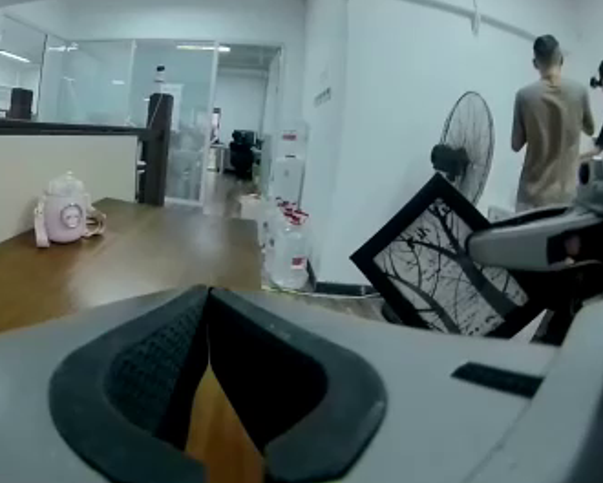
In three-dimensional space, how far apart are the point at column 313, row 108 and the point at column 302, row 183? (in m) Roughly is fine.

Approx. 0.8 m

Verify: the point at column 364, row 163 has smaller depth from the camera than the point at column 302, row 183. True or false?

True

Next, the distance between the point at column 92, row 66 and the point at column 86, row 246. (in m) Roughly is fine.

Approx. 4.0 m

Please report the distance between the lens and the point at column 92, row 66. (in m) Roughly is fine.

Approx. 2.6 m

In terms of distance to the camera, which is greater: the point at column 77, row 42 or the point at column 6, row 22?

The point at column 77, row 42

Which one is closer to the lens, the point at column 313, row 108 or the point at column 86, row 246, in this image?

The point at column 86, row 246

